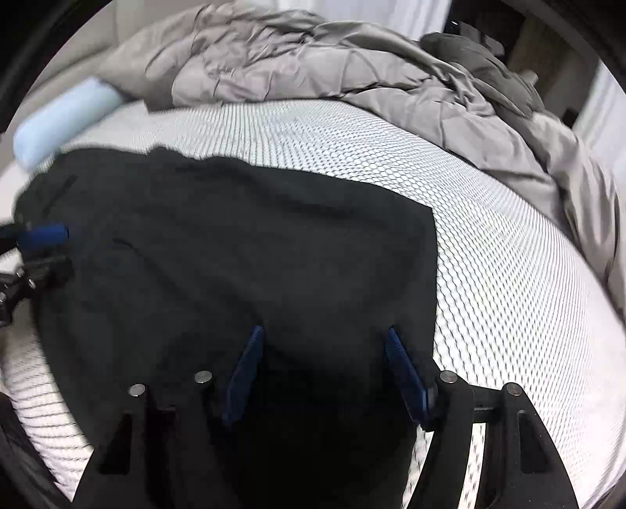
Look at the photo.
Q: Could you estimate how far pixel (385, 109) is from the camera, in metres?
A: 0.410
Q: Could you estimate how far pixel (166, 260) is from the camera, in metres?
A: 0.139
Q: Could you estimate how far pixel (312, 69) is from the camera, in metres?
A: 0.399
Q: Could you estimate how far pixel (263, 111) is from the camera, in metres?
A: 0.406
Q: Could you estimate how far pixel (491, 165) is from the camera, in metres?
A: 0.345
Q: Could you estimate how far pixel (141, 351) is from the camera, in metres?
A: 0.102
